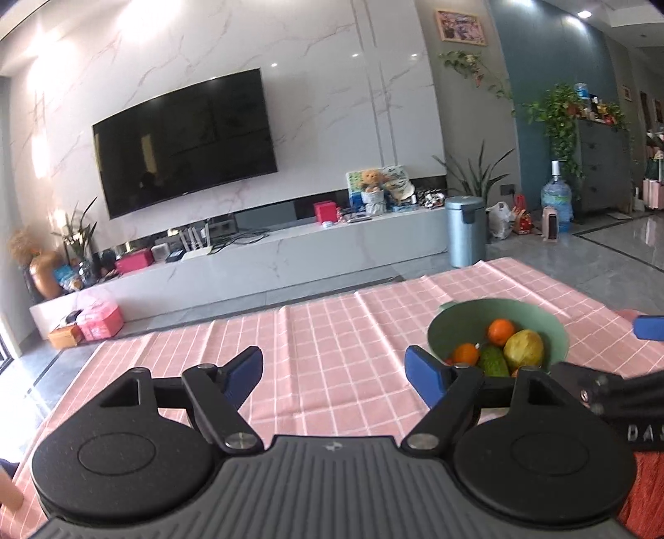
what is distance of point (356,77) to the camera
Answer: 173.5 cm
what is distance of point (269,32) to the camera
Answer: 151.8 cm
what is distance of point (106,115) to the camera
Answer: 148.9 cm
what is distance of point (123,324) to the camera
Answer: 175.3 cm
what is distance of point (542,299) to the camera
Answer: 52.5 cm
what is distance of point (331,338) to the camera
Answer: 55.9 cm
